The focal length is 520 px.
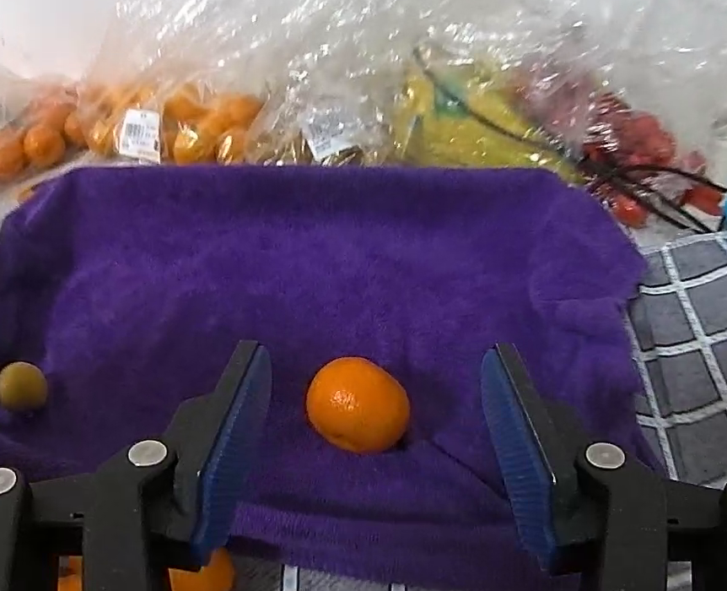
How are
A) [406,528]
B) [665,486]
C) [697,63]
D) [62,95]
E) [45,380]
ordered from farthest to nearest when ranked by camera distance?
[62,95] > [697,63] > [45,380] > [406,528] > [665,486]

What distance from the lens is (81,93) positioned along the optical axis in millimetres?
380

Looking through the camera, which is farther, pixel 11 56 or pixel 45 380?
pixel 11 56

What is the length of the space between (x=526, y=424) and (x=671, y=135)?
1.037 ft

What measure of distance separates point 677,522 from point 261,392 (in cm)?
8.2

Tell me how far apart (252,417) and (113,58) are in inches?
14.78

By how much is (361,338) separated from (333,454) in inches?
2.46

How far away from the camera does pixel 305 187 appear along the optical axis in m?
0.31

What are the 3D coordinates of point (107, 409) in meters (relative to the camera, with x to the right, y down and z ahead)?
(-0.128, 0.060, 0.236)

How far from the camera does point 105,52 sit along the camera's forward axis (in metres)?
0.35

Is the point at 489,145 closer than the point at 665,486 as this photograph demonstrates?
No

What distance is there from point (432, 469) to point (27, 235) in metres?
0.28

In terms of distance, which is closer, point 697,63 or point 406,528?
point 406,528

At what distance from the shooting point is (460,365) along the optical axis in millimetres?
244

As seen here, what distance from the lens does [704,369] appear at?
0.735 feet

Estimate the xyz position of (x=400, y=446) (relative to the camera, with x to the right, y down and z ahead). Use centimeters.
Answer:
(1.5, 6.5, 21.7)

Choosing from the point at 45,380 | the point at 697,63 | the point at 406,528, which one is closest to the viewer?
the point at 406,528

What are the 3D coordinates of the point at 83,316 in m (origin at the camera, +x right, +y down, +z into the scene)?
(-0.165, 0.017, 0.277)

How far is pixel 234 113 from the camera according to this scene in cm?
36.3

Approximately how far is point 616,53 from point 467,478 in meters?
0.27

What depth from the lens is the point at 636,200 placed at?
11.53 inches

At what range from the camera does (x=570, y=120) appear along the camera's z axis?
0.969 feet

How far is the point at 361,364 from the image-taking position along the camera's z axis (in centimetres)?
20.5
